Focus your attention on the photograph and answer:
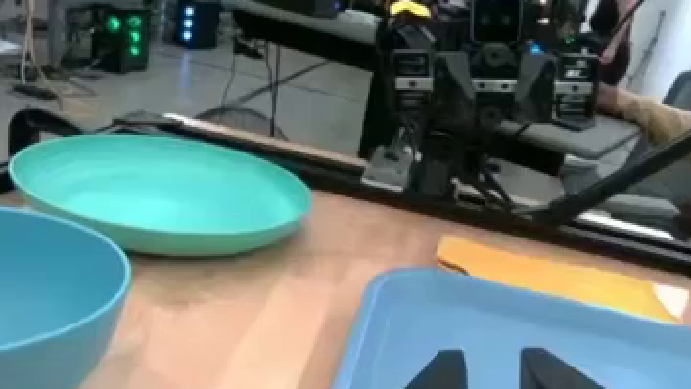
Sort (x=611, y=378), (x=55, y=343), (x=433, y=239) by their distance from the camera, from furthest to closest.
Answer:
(x=433, y=239) > (x=611, y=378) > (x=55, y=343)

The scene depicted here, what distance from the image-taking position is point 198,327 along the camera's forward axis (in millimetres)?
438

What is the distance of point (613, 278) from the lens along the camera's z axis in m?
0.651

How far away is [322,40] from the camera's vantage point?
4.053 feet

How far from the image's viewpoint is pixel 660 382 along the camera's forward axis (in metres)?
0.462

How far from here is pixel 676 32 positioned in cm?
412.1

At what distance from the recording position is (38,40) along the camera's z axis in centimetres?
468.2

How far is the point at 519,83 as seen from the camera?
1.798 ft

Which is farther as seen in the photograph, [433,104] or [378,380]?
[433,104]

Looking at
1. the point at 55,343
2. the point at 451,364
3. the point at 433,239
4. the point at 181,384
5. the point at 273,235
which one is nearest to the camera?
the point at 451,364

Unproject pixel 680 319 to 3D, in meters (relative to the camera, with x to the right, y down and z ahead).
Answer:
(0.336, 0.124, 0.590)

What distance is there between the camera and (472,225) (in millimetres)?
730

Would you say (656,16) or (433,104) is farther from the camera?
(656,16)

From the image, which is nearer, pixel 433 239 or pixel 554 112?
pixel 554 112

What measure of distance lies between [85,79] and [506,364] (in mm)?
4718

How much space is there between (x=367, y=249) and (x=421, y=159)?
16.9 cm

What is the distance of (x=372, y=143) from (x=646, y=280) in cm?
64.2

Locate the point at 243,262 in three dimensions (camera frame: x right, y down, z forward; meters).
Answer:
(-0.083, 0.058, 0.542)

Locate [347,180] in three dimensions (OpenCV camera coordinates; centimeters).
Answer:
(0.5, -1.5, 75.7)

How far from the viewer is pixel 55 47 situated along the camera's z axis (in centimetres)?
457.8

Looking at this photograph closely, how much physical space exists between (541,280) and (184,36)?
5643 millimetres

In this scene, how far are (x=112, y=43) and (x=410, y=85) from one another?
4898 millimetres

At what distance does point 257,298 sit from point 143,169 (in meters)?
0.240
